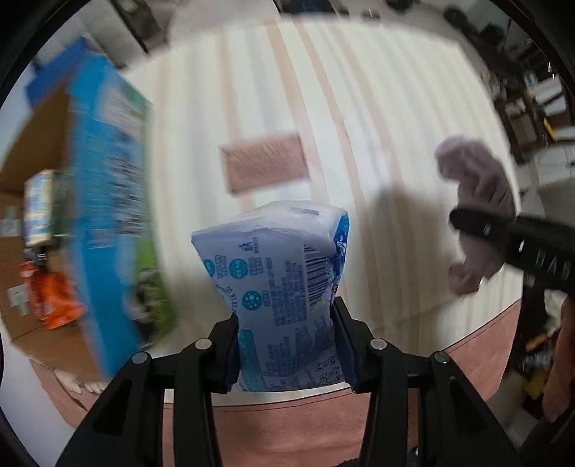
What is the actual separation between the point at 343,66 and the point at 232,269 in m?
0.175

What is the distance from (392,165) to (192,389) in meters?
0.175

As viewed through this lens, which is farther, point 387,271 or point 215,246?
point 387,271

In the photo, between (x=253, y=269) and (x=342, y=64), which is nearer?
(x=253, y=269)

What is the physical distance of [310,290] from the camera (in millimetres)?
82

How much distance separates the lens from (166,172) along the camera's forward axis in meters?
0.154

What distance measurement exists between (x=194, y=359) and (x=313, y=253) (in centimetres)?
5.7

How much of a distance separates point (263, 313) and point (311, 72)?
0.572ft

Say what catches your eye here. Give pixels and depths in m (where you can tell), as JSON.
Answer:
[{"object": "open cardboard box", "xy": [18, 223]}, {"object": "sock", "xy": [474, 201]}, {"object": "blue-and-white tissue pack", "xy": [284, 287], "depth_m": 0.080}, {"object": "striped tablecloth", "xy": [359, 108], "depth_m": 0.139}, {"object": "blue-and-green milk carton box", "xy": [107, 216]}]

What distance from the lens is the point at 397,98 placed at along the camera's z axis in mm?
133

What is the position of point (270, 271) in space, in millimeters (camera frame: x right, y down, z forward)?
(-6, 10, 78)

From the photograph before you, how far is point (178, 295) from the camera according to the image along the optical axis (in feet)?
0.535

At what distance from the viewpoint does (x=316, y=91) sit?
14.0cm

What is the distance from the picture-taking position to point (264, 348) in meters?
0.084

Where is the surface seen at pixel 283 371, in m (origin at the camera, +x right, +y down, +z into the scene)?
(-0.002, 0.057, 0.088)

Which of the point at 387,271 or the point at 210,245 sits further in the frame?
the point at 387,271

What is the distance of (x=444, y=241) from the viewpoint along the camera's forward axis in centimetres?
15.0

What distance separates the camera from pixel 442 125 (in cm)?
13.3
